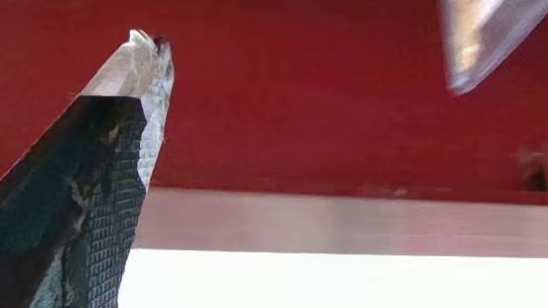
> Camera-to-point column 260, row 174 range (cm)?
23.9 cm.
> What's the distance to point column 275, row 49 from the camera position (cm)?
26.1 cm.
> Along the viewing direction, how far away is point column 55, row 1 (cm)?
25.4 cm.
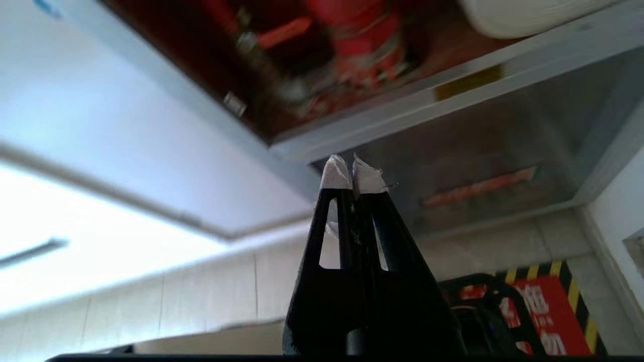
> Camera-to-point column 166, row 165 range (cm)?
88.2 cm.
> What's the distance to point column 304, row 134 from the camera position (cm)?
50.9 cm.
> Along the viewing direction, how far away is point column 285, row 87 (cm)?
50.0 cm.
